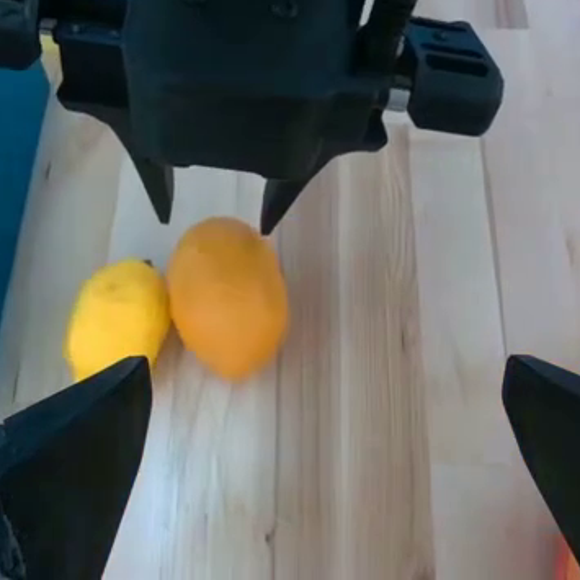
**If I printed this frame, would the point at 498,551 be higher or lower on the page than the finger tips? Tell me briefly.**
In the frame, the point at 498,551 appears lower than the finger tips.

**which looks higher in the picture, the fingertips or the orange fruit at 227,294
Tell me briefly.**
The orange fruit at 227,294 is higher in the picture.

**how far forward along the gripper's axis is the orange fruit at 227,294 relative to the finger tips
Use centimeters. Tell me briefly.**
Approx. 12.5 cm.

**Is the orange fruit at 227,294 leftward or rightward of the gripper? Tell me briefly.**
Left, as far as I can tell.

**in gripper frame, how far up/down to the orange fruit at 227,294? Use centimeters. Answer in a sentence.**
Move the gripper 2.7 cm down.

